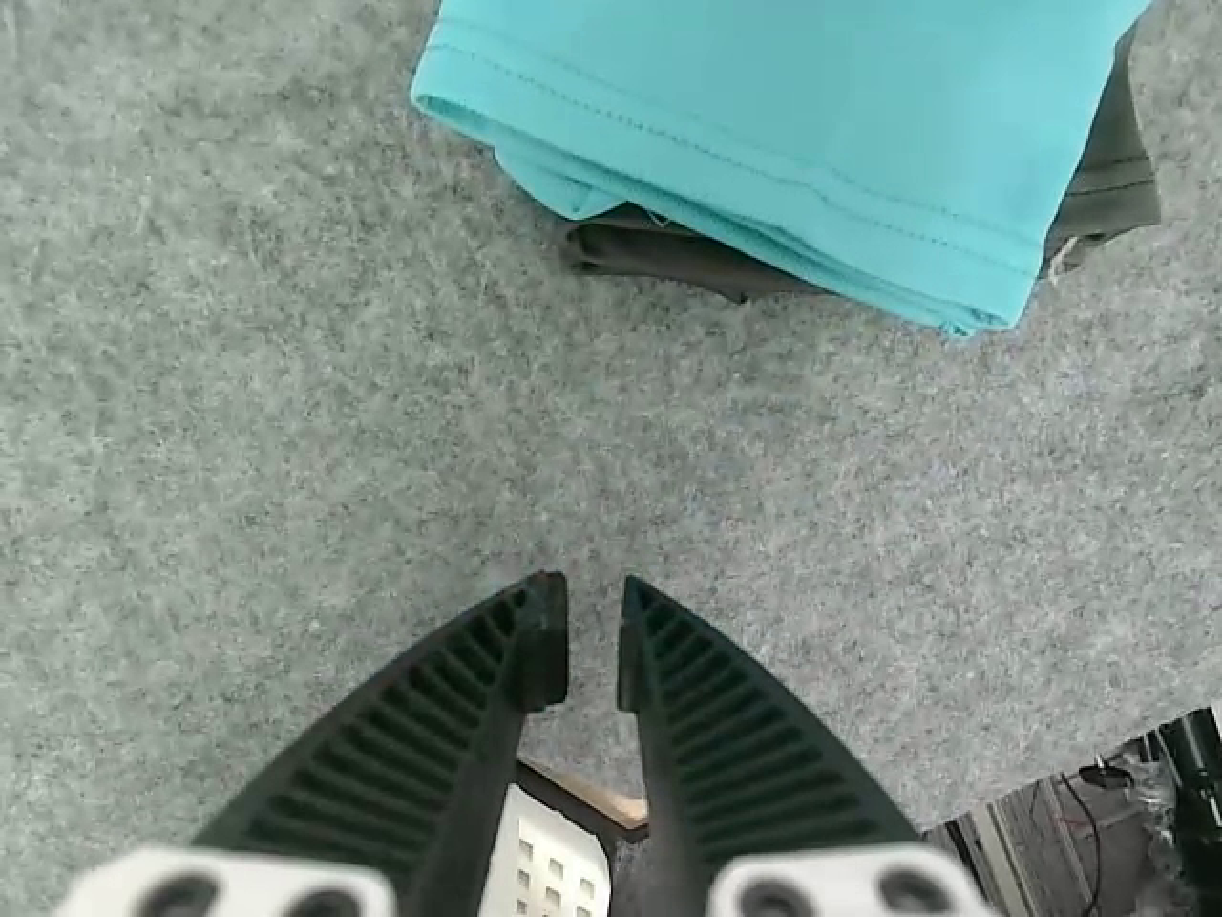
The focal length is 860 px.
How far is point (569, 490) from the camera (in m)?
0.243
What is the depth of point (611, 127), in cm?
18.2
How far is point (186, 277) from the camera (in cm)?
22.6
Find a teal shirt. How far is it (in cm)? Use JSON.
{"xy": [802, 115], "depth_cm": 18.2}
